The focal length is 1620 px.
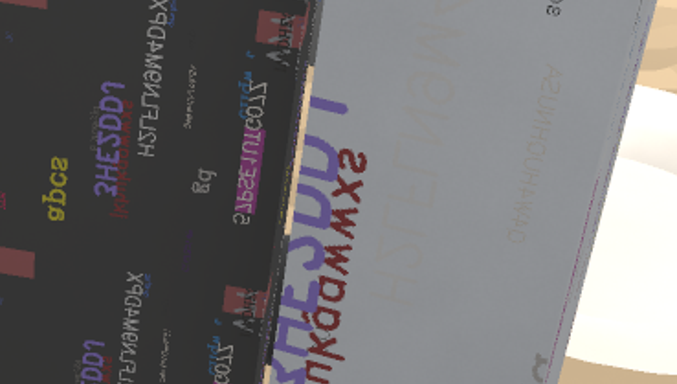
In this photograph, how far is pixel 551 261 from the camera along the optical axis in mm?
325

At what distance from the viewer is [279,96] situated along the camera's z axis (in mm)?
345

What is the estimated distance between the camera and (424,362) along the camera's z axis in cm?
34.4

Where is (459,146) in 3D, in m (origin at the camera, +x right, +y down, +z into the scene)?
(0.023, -0.009, 0.320)

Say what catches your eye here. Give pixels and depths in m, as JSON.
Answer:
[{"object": "box", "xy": [83, 232], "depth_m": 0.366}]

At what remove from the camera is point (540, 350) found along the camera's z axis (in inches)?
13.17

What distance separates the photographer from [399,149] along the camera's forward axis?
0.323 metres

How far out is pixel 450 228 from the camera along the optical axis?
0.328m

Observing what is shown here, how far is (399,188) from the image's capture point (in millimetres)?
327

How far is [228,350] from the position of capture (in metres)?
0.377
